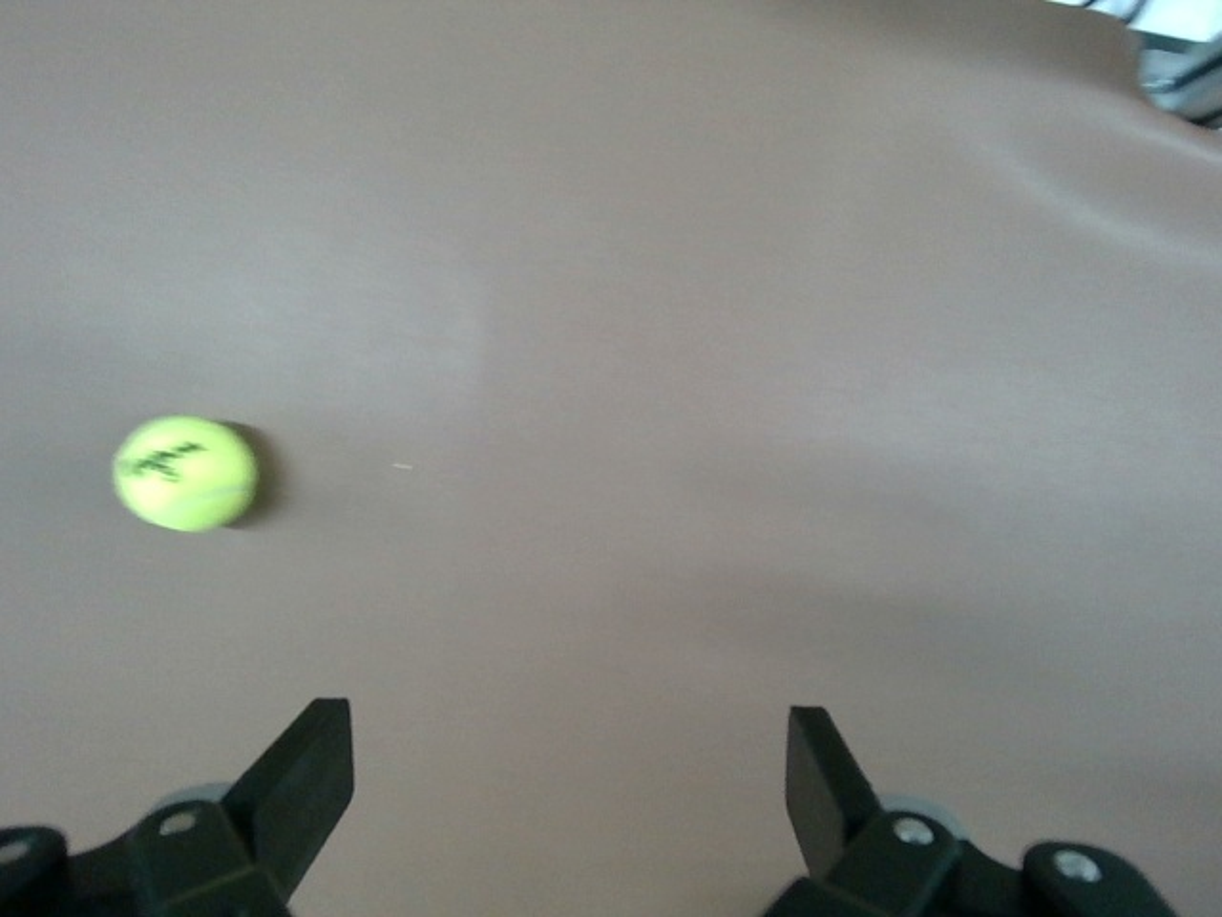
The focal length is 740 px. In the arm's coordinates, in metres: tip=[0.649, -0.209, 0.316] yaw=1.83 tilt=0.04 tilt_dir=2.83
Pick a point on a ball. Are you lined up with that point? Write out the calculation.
Ball: at (184, 469)
Spot straight below the gripper: (591, 535)
Offset right in the image ≈ -0.230 m
Offset up in the image ≈ 0.053 m
Image right, in the arm's axes = (cos(yaw), sin(yaw)) = (cos(1.83), sin(1.83)) = (-0.256, 0.967)
Image up, in the arm's axes = (-sin(yaw), cos(yaw)) = (-0.967, -0.256)
Move = offset right × image right + offset up × image up = -0.230 × (-0.256, 0.967) + 0.053 × (-0.967, -0.256) = (0.008, -0.236) m
Target = tip + move = (0.649, -0.209) + (0.008, -0.236) = (0.657, -0.445) m
Length of the move = √(0.008² + (-0.236)²) = 0.236 m
Lined up (within 0.02 m)? 0.236 ≥ 0.02, so no
